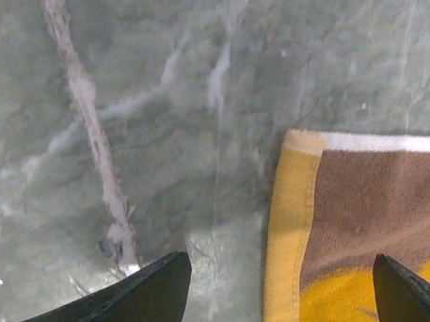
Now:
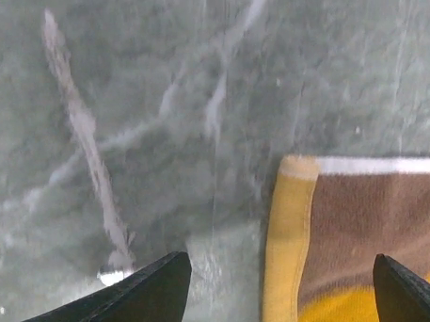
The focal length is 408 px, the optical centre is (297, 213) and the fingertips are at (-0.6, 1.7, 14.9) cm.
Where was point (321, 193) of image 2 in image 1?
[325, 169]
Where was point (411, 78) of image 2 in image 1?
[420, 53]
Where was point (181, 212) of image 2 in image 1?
[182, 185]
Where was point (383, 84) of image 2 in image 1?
[391, 58]
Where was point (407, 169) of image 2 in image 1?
[414, 147]
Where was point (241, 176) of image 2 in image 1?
[244, 150]
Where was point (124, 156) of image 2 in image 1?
[125, 126]
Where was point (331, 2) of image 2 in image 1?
out of view
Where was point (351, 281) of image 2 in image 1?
[354, 261]
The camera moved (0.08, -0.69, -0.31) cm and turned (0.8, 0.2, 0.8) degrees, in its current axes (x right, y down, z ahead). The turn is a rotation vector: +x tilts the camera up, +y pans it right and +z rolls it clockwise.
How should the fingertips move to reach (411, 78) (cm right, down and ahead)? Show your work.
Same point in image 1: (420, 53)
Lens distortion: small
Without the rotation = (420, 53) rotated by (-0.8, -0.2, -0.8) degrees = (416, 58)
Shift in y = 58 - 78 = -20 px
Pixels from centre = 58 - 213 = -155 px
Depth = (focal length × move down - pixels from centre × move ahead) / shift = (408 × (-0.69) - (-155) × (-0.31)) / (-20) = (-281.52 - 48.05) / (-20) = -329.57 / (-20) = 16.5 cm
Right of the camera = (x - centre x) × depth / focal length = (411 - 297) × 16.5 / 408 = 4.6 cm
Down from the camera = (y - centre y) × depth / focal length = (78 - 213) × 16.5 / 408 = -5.5 cm
Offset = (right, down, depth) - fingertips = (4.6, -5.5, 16.5) - (-0.6, 1.7, 14.9) = (5.2, -7.2, 1.6) cm
Would the fingertips close on that exact spot? no
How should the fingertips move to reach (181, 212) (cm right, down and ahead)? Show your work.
Same point in image 1: (182, 185)
Lens distortion: small
Without the rotation = (182, 185) rotated by (-0.8, -0.2, -0.8) degrees = (180, 192)
Shift in y = 192 - 212 = -20 px
Pixels from centre = 192 - 213 = -21 px
Depth = (focal length × move down - pixels from centre × move ahead) / shift = (408 × (-0.69) - (-21) × (-0.31)) / (-20) = (-281.52 - 6.51) / (-20) = -288.03 / (-20) = 14.4 cm
Right of the camera = (x - centre x) × depth / focal length = (181 - 297) × 14.4 / 408 = -4.1 cm
Down from the camera = (y - centre y) × depth / focal length = (212 - 213) × 14.4 / 408 = 0.0 cm
Offset = (right, down, depth) - fingertips = (-4.1, 0.0, 14.4) - (-0.6, 1.7, 14.9) = (-3.5, -1.7, -0.5) cm
Would the fingertips close on that exact spot? maybe
